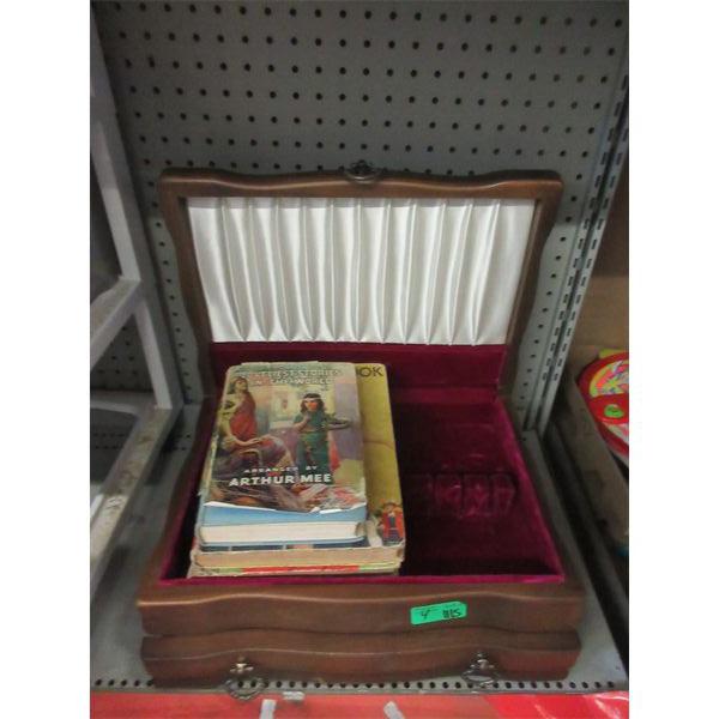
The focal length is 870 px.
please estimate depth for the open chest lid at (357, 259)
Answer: 85.5cm
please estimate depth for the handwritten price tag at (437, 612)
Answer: 73.4cm
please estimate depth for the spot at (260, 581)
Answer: 73.6cm
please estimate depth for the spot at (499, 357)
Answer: 91.3cm
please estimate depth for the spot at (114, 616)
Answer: 81.4cm
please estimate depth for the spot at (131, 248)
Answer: 83.1cm
